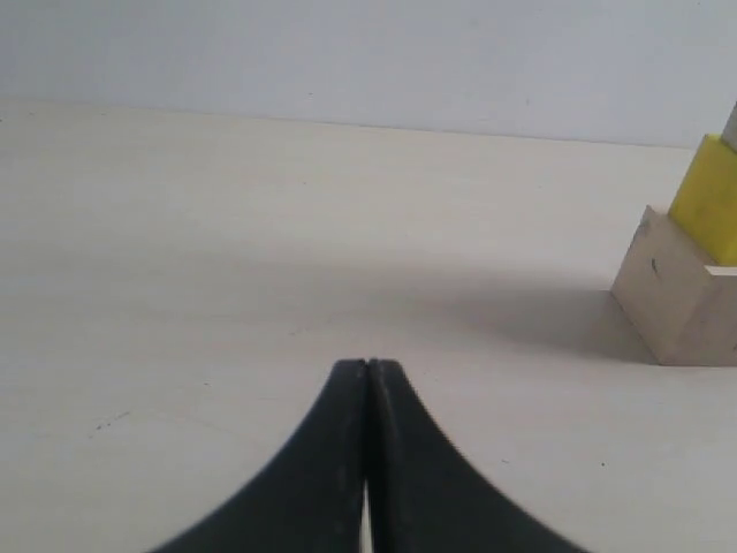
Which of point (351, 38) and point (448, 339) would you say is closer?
point (448, 339)

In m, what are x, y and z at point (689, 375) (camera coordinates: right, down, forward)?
(0.215, 0.083, 0.382)

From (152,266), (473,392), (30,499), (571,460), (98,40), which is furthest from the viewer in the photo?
(98,40)

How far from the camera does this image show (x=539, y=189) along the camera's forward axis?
0.58 metres

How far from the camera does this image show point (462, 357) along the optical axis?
1.220ft

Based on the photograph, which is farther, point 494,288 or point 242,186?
point 242,186

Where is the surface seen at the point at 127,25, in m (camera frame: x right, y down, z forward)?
(-0.248, -0.233, 0.594)

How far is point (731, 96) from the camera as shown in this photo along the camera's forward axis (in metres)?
0.67

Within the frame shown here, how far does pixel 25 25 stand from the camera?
1.936ft

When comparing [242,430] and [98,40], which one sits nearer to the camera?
[242,430]

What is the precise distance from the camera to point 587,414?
1.130 feet

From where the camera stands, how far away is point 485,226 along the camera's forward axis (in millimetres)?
510

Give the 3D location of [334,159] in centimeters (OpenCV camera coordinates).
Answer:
(-3.3, -9.5, 58.9)

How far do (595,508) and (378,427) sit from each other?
0.26 m

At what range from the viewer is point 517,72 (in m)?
0.64

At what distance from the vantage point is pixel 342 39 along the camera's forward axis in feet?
2.00

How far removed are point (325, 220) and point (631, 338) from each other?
255mm

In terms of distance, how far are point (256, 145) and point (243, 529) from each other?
0.56 metres

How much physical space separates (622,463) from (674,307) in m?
0.11

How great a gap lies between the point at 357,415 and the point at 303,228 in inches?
15.45

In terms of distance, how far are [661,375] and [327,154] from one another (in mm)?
370

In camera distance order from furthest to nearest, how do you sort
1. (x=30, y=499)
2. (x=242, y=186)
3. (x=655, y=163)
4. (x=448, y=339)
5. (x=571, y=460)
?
(x=655, y=163)
(x=242, y=186)
(x=448, y=339)
(x=571, y=460)
(x=30, y=499)

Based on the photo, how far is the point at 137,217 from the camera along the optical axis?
0.47 meters
